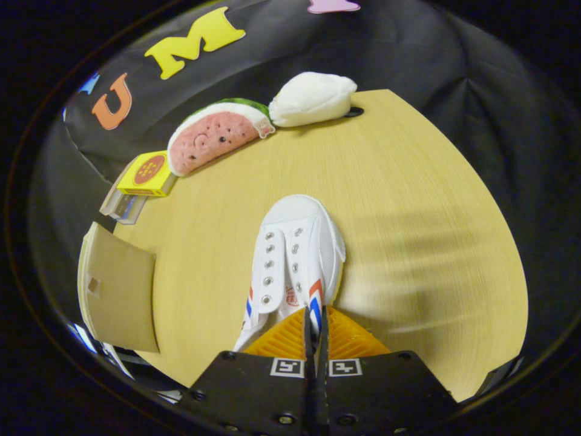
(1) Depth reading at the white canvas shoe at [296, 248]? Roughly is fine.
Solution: 17 cm
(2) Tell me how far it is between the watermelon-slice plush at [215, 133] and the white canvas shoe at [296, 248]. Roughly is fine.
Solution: 37 cm
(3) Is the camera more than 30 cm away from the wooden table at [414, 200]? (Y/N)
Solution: N
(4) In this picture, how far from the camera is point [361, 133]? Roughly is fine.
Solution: 31 cm
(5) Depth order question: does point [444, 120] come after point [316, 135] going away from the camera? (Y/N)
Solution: Y
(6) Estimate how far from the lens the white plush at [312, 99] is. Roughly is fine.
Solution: 29 cm
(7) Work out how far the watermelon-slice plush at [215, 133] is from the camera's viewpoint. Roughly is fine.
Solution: 37 cm
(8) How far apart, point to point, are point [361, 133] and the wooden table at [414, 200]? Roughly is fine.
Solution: 19 cm
